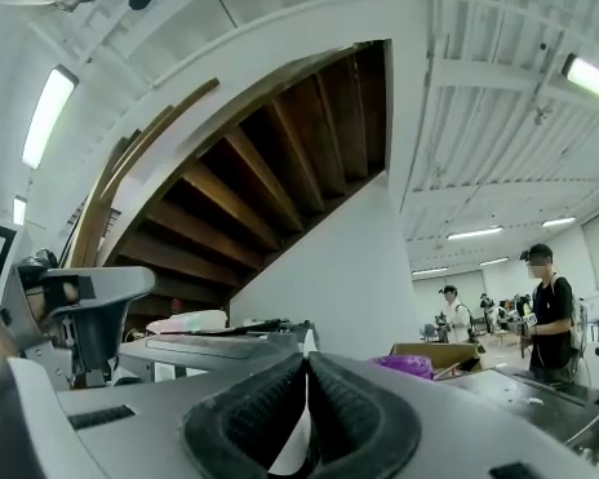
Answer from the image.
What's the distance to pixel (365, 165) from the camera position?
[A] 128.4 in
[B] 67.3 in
[B]
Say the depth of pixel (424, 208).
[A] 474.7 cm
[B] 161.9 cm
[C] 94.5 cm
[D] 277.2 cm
[D]
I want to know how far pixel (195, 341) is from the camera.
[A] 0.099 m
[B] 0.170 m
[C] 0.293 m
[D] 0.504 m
[D]
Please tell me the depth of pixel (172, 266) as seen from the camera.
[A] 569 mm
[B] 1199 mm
[B]
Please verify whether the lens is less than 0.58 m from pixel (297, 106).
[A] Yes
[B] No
[B]
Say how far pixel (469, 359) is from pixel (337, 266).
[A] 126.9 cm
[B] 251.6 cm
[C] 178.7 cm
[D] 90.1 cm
[A]
